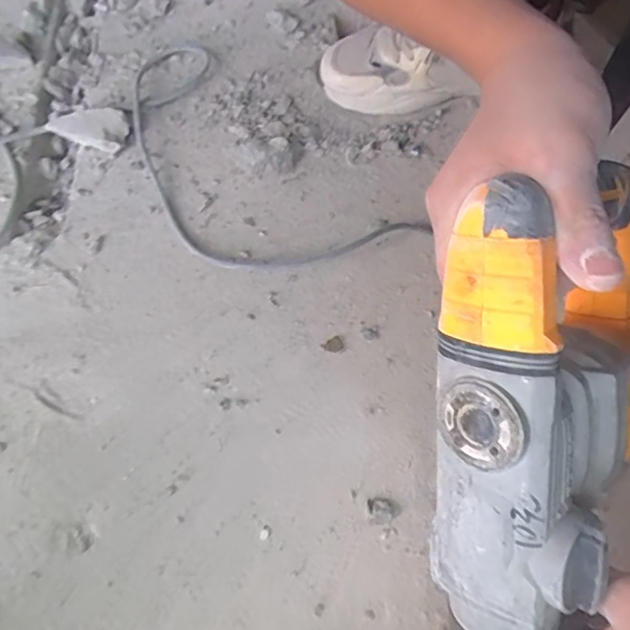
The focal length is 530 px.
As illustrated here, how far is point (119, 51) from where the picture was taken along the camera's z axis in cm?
69.9

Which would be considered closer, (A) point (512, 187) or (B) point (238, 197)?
(A) point (512, 187)

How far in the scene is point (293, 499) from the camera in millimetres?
449

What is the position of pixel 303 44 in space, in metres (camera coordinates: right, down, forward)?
(-0.015, -0.347, 0.682)

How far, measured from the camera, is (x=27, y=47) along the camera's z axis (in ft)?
2.29

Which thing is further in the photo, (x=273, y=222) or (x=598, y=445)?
(x=273, y=222)

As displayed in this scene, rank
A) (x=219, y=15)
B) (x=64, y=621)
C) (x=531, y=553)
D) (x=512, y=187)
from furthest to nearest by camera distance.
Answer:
(x=219, y=15) > (x=64, y=621) > (x=531, y=553) > (x=512, y=187)

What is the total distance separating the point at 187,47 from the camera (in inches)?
27.00

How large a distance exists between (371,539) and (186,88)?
548 millimetres

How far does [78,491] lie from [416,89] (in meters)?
0.54

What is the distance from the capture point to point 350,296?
524 mm

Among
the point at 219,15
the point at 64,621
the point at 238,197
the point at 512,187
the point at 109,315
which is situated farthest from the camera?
the point at 219,15

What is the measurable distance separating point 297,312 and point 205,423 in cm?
13.5

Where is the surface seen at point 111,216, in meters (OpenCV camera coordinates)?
(-0.218, -0.106, 0.573)

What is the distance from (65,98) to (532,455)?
0.68 metres

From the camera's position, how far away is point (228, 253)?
547 millimetres

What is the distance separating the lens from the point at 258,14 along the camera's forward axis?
2.356ft

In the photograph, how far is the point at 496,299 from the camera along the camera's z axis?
242mm

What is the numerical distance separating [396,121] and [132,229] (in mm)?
321

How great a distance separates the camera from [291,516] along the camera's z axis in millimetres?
443

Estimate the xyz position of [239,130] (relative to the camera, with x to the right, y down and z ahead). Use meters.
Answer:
(-0.087, -0.213, 0.616)

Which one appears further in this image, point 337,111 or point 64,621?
point 337,111

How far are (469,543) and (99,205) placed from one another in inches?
19.47
